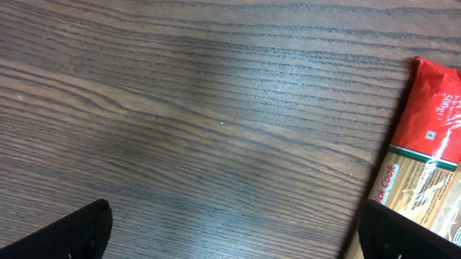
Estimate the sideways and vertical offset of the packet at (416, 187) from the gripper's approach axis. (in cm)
13.3 centimeters to the right / 3.8 centimeters down
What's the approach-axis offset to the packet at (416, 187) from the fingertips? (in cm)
6.1 centimeters
